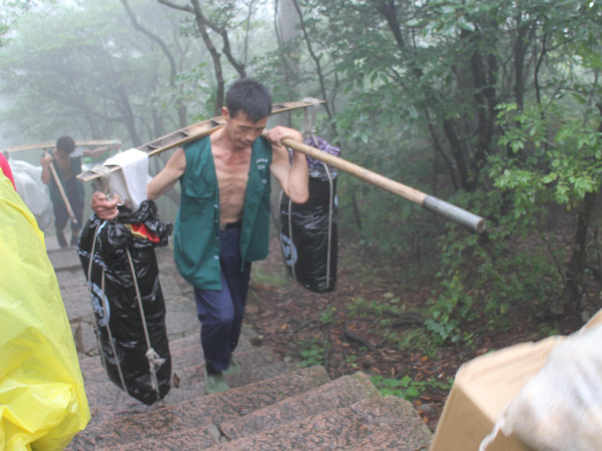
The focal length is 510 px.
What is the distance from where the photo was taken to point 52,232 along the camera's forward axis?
1033cm

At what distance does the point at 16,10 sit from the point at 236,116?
7.57m

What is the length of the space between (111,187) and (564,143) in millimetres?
2809

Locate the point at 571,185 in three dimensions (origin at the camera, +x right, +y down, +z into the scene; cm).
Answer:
(186, -27, 356)

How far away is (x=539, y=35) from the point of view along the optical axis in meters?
4.32

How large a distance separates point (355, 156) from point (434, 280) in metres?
1.54

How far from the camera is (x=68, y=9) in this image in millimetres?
9347

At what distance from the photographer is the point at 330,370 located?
3.86 metres

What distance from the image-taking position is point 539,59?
3.89 m

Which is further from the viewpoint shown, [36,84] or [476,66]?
[36,84]

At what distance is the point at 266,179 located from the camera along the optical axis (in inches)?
127

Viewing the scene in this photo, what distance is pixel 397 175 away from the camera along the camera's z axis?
5.76 m

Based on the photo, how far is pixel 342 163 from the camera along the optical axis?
2.78 metres

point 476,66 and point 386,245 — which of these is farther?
point 386,245

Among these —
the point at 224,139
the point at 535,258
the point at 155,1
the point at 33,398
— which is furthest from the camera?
the point at 155,1

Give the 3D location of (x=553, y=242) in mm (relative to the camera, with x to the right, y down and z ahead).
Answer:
(2139, 143, 4386)

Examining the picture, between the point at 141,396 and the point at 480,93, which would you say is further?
the point at 480,93

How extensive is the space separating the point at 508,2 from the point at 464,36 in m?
0.73

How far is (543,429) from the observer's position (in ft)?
2.94

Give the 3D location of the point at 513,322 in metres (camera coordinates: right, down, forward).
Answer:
(1.59, 0.73, 3.86)

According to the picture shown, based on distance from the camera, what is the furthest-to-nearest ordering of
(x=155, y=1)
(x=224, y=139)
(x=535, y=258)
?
(x=155, y=1) → (x=535, y=258) → (x=224, y=139)

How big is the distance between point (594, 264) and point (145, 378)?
348 cm

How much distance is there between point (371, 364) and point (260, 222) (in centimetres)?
147
